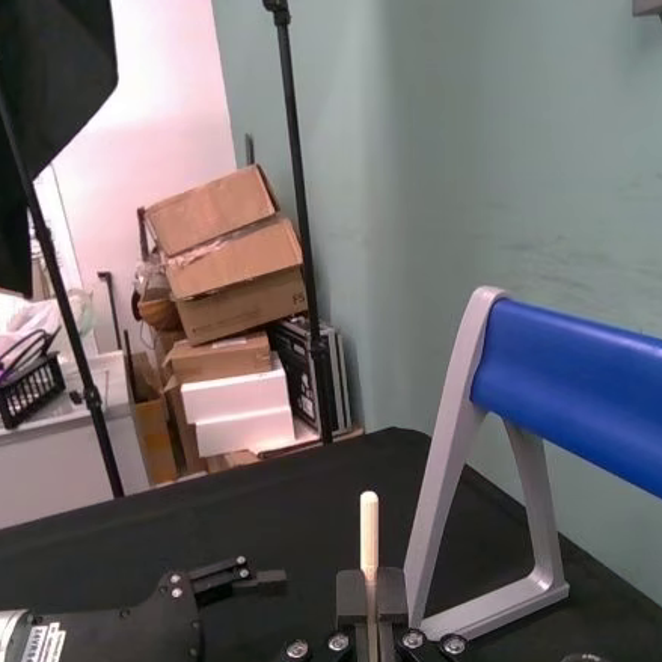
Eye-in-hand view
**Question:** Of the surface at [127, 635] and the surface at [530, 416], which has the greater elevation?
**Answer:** surface at [530, 416]

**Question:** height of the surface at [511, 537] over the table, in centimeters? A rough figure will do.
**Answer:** 0

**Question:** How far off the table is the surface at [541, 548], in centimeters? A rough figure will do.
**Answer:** 5

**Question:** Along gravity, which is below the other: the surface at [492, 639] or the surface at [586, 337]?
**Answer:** surface at [492, 639]

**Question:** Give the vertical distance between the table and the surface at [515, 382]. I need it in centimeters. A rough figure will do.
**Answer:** 23

